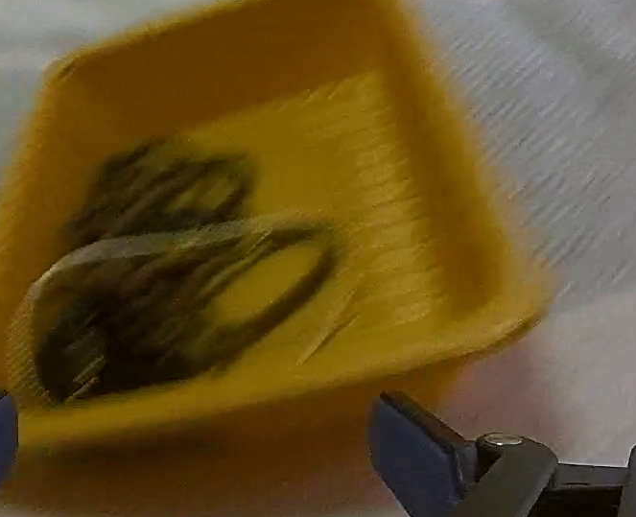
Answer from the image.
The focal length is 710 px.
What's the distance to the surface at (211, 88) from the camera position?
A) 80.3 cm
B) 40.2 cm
B) 40.2 cm
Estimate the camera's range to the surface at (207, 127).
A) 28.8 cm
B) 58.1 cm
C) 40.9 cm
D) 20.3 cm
C) 40.9 cm
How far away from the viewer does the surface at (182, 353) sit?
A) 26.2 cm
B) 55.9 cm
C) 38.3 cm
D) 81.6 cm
A) 26.2 cm
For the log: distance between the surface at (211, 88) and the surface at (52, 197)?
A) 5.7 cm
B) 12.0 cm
B) 12.0 cm
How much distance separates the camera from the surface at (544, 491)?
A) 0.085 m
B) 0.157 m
A) 0.085 m
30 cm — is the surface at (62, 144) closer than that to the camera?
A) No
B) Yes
A) No
